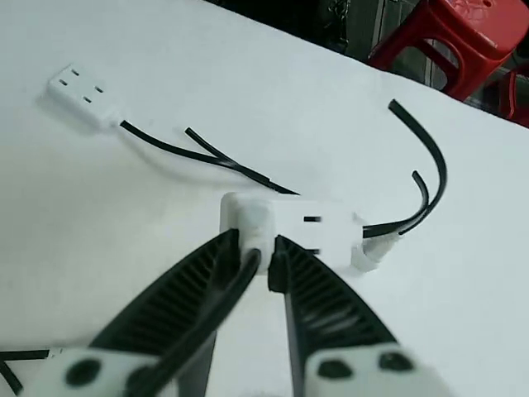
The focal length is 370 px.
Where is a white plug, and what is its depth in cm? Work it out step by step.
Pixel: (74, 88)
Endpoints: (76, 113), (99, 80)
Size in the image = √((99 - 76)² + (113 - 80)²) = 40 px
Actual size ≈ 3.1 cm
Depth = focal length × actual size / size in the image = 370 × 3.1 / 40 = 28.7 cm
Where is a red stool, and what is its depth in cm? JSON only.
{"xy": [482, 31], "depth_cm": 80.1}
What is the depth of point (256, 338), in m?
0.26
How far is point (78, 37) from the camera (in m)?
0.30
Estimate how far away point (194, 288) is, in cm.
10.3
